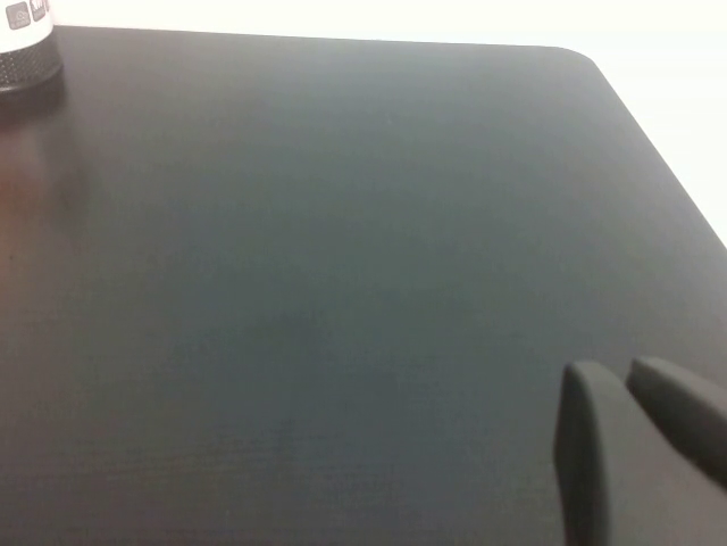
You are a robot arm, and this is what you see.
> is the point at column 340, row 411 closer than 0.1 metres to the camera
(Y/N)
N
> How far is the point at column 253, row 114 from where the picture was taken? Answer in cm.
Roughly 46.3 centimetres
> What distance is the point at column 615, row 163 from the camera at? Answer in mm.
Roughly 464 millimetres
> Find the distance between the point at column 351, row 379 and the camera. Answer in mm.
Roughly 296 millimetres
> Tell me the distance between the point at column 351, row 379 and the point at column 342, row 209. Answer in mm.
Roughly 125 millimetres
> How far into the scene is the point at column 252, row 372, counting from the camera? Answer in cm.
Roughly 29.4 centimetres
